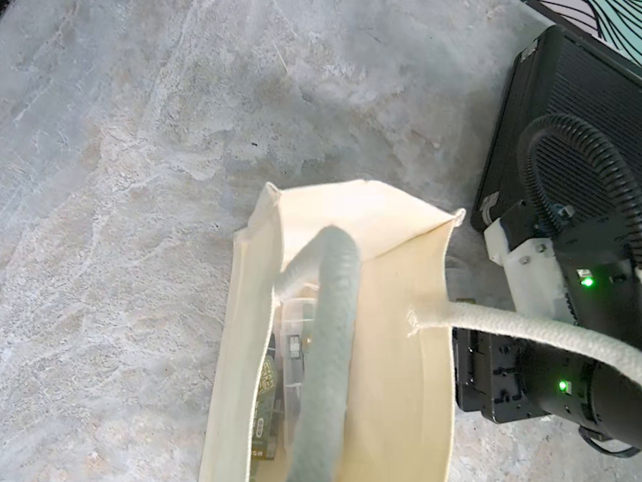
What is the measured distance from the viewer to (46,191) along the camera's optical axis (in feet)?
1.13

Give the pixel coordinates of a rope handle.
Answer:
[322,400]

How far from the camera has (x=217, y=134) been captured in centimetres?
39.4

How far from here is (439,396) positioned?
248 millimetres

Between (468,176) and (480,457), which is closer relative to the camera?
(480,457)

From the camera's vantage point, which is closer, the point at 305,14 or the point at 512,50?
the point at 305,14

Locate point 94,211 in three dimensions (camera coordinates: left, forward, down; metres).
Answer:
(0.187, 0.352, -0.022)

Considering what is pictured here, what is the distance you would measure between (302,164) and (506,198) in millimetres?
192

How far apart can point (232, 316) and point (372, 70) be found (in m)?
0.28

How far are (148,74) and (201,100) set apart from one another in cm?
5.0

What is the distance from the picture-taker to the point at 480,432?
0.40 metres

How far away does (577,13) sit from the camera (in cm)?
56.7

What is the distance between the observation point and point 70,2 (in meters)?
0.39

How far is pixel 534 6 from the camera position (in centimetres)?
56.4

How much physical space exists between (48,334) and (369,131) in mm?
331

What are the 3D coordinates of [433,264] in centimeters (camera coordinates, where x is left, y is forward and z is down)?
(-6.8, 26.2, 1.4)

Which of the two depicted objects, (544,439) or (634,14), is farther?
(634,14)

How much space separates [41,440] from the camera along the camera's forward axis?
308mm
